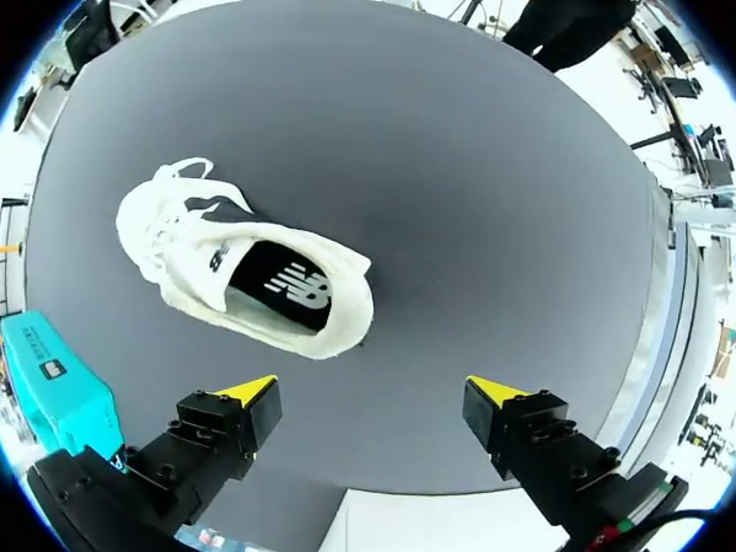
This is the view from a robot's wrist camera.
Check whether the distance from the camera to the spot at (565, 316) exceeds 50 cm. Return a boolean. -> false
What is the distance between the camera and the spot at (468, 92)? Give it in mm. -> 236
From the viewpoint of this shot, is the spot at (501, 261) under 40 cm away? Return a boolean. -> true
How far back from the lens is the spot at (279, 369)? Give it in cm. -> 24.4
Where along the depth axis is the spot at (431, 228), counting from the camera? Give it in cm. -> 24.4
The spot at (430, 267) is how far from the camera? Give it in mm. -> 247
